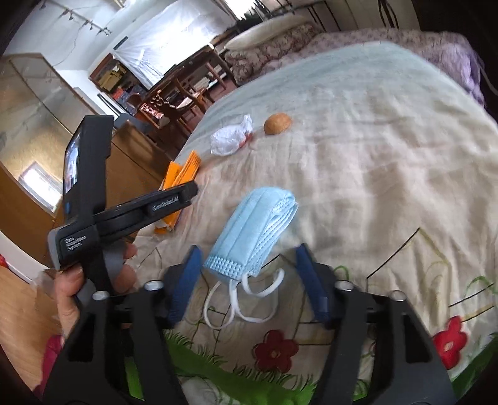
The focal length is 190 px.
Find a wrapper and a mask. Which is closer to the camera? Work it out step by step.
Wrapper: pixel (230, 137), depth: about 20.3 cm
Mask: pixel (255, 232), depth: about 11.2 cm
Depths: 11.2 < 20.3
Closer: mask
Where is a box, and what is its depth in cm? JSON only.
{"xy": [180, 174], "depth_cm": 22.7}
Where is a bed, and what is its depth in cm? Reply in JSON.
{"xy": [389, 171], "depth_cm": 10.4}
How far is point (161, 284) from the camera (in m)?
0.07
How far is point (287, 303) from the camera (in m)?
0.10
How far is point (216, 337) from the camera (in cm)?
10.7
